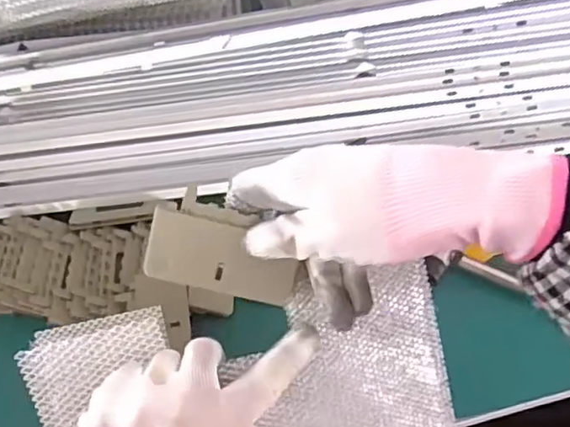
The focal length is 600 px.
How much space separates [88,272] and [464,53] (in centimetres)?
40.3

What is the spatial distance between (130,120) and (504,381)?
45.7 cm

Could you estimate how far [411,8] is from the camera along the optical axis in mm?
612

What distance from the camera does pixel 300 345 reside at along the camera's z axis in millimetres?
351

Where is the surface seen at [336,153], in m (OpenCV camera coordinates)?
(0.025, -0.029, 0.309)

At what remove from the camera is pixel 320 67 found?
59.3cm

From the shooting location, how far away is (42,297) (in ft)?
1.559

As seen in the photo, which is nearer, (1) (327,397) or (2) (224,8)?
(1) (327,397)

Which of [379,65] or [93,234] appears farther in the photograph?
[379,65]

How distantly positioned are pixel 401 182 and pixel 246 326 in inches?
10.01

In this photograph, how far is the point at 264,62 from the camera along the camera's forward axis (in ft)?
1.916

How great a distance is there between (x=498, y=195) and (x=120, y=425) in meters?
0.217

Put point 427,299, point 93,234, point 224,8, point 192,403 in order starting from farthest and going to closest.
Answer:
point 224,8
point 93,234
point 427,299
point 192,403

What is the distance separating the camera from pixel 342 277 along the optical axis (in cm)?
35.0

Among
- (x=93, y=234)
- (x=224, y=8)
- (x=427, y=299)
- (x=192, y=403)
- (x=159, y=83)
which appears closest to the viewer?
(x=192, y=403)

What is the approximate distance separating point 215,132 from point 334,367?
283 mm

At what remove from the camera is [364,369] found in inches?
15.22

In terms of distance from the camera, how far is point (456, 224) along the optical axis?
28.2 centimetres

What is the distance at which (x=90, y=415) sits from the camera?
0.316 meters

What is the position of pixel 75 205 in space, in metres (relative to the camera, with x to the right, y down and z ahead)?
(-0.190, -0.008, 0.534)

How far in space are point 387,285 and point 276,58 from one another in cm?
29.0

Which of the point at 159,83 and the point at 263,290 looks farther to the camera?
the point at 159,83

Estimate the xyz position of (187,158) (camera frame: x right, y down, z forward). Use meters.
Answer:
(-0.094, -0.052, 0.577)
